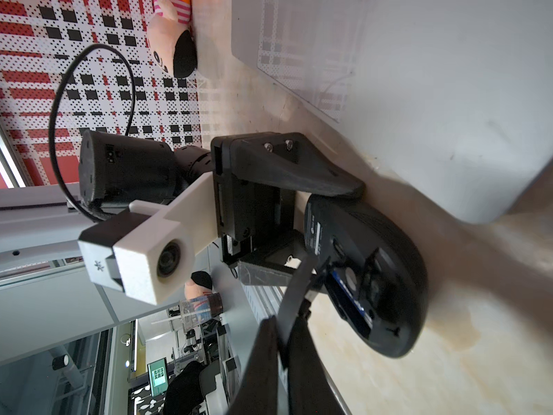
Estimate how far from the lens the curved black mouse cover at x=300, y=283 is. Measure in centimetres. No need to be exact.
8 cm
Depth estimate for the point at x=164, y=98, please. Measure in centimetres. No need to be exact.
61 cm
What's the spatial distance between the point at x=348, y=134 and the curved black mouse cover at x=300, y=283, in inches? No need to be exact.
3 in
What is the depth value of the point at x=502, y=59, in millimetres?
64 mm
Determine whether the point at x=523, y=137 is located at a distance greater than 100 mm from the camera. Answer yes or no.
No
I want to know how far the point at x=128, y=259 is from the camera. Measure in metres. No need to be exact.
0.11 m
